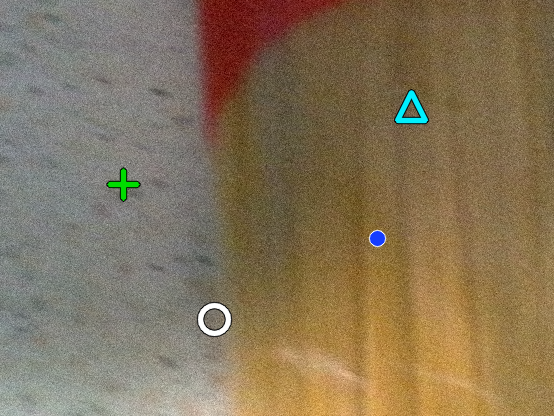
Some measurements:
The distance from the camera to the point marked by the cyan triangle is 4.9 inches.
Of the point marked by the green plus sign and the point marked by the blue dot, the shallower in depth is the point marked by the blue dot.
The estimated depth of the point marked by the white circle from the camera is 5.8 inches.
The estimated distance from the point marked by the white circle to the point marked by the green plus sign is 1.4 inches.
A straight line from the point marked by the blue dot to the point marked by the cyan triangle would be 1.0 inches long.
